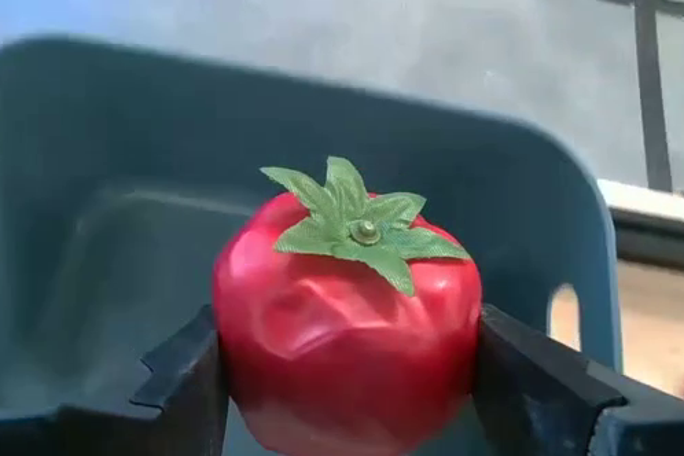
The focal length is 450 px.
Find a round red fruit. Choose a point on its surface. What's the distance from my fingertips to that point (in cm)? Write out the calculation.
Where the fingertips would meet: at (361, 324), depth: about 10.9 cm
Round red fruit: at (344, 337), depth: about 8.0 cm
Forward = object depth - fingertip depth = 8.0 - 10.9 = -2.9 cm
Right of the fingertips: about -0.6 cm
Down from the fingertips: about -0.2 cm
Total distance = sqrt(forward^2 + right^2 + down^2) = sqrt((-2.9)^2 + (-0.6)^2 + (-0.2)^2) = 3.0 cm
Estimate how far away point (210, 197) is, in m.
0.19
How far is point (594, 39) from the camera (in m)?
1.47
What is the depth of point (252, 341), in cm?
8.5
